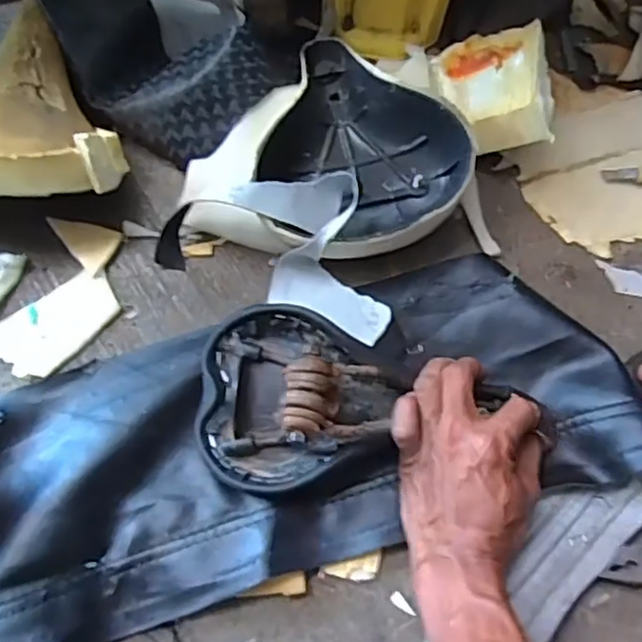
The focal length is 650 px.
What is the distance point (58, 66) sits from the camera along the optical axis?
534mm

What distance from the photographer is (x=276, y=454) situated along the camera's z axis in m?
0.492

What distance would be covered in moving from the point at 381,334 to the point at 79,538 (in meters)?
0.272

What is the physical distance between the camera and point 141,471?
0.489 metres

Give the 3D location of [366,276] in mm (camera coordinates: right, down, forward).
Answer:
(37, -38, 553)

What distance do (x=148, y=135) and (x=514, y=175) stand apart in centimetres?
33.0

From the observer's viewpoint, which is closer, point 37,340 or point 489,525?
point 489,525

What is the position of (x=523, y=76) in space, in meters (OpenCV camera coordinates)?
(0.169, -0.205, 0.545)

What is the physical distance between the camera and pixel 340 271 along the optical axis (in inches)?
21.64

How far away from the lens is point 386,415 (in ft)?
1.649

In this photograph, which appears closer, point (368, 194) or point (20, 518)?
point (20, 518)

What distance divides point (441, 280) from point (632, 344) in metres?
0.166

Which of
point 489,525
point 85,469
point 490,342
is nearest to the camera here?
point 489,525

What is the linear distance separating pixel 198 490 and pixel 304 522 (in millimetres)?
83

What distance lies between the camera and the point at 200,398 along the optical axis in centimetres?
50.6

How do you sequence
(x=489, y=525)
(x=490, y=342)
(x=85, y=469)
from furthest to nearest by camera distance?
(x=490, y=342), (x=85, y=469), (x=489, y=525)

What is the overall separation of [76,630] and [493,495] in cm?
29.8

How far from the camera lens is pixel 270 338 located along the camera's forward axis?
510mm

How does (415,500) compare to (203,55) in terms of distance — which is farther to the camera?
(203,55)

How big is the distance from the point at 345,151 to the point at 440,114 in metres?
0.088

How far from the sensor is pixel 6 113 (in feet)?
1.608

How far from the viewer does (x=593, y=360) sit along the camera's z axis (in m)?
0.517

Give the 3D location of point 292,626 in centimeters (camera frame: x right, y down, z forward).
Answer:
(-2.1, 21.8, 47.3)
